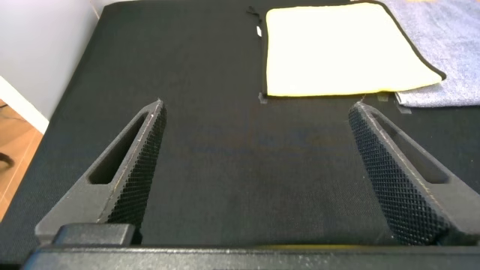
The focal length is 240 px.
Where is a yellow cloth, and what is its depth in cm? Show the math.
Pixel: (342, 53)
Opposite edges: (267, 54), (410, 45)
Size in pixels = sqrt((410 - 267)^2 + (54 - 45)^2) = 143 px
Real size ≈ 29.7 cm
Depth = focal length * real size / size in pixels = 240 * 29.7 / 143 = 49.8 cm
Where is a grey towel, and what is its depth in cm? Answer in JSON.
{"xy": [439, 22], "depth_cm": 56.3}
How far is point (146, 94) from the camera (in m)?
0.429
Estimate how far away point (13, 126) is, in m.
1.441
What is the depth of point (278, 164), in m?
0.346
